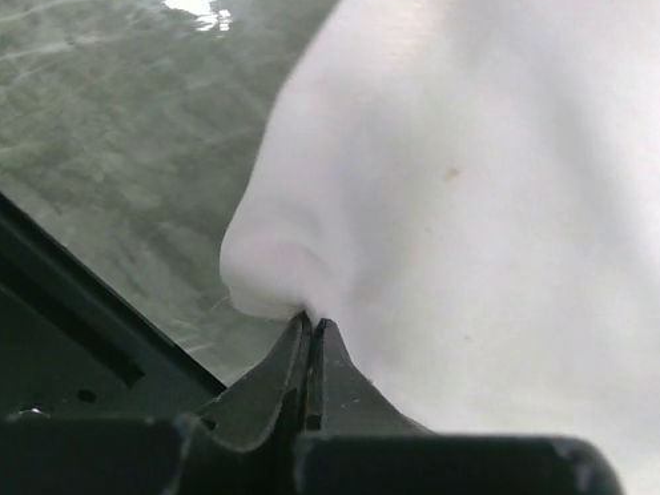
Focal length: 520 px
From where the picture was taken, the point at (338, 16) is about 0.127 meters away.
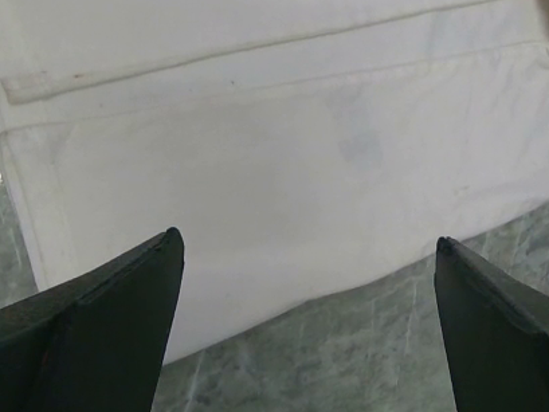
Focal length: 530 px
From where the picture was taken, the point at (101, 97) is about 0.290 meters away.
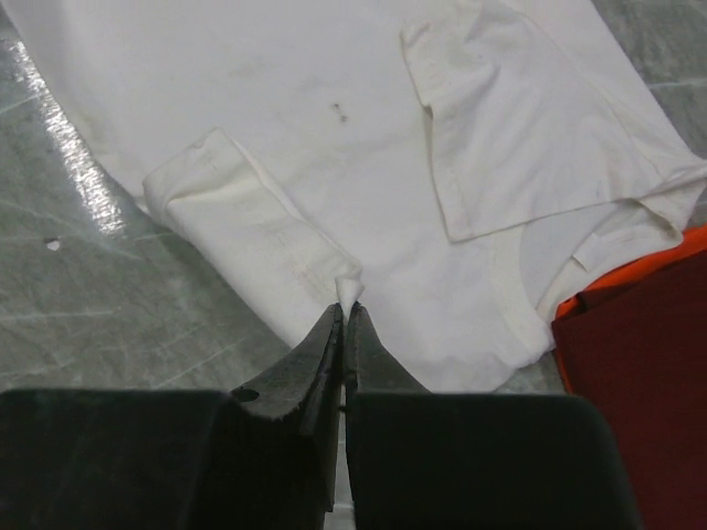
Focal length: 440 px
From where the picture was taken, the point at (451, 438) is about 0.032 meters away.
